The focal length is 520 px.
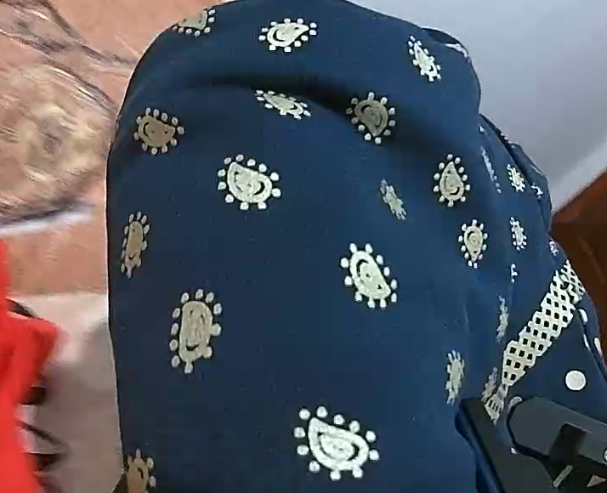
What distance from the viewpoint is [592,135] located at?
1875mm

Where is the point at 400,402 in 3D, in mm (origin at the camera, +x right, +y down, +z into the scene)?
(17, 28, 89)

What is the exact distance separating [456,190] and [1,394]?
0.815ft

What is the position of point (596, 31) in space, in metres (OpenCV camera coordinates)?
(0.952, -0.735, 1.431)

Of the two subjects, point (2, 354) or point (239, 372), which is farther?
point (2, 354)

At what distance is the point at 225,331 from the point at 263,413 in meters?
0.016

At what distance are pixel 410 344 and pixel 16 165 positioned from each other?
359 millimetres

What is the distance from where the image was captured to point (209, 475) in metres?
0.078

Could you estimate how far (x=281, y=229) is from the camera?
97 millimetres

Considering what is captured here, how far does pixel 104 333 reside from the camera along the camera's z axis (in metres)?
0.316

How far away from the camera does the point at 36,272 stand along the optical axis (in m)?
0.328

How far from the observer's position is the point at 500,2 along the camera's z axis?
131.1 centimetres

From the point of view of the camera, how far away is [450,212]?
119 mm

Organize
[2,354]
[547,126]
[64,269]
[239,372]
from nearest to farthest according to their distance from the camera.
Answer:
[239,372]
[2,354]
[64,269]
[547,126]

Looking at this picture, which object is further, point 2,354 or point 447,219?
point 2,354

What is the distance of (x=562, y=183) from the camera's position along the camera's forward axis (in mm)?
2077

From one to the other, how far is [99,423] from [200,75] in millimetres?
237

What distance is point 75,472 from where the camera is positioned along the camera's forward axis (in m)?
0.254

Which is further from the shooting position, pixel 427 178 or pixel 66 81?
pixel 66 81

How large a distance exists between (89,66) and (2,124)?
105mm

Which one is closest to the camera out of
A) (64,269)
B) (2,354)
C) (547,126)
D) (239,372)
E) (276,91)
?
(239,372)

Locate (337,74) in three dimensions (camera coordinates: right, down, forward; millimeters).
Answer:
(7, -38, 111)

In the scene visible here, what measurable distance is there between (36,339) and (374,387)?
10.42 inches
